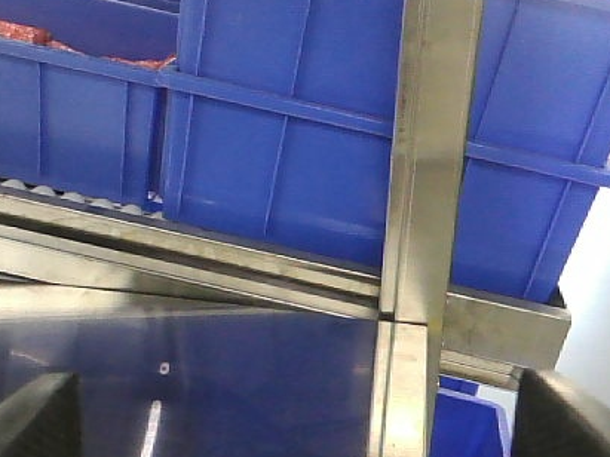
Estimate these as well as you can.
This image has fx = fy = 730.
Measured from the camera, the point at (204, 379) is 0.625 m away.
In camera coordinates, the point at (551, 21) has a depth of 0.691 m.
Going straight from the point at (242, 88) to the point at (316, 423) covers 0.349 m.
